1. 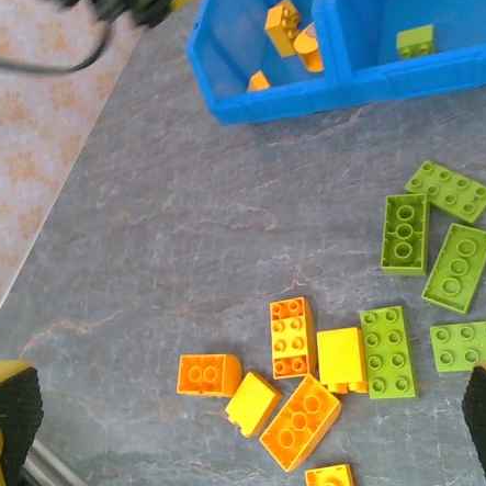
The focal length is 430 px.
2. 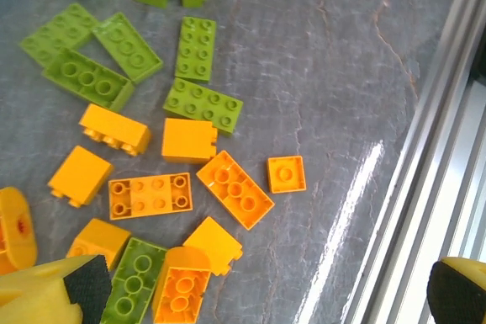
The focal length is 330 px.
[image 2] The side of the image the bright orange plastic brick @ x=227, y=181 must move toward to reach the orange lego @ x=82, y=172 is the left.
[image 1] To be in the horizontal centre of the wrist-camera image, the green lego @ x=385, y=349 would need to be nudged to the left.
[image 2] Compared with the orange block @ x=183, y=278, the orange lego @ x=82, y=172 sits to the left in the photo.
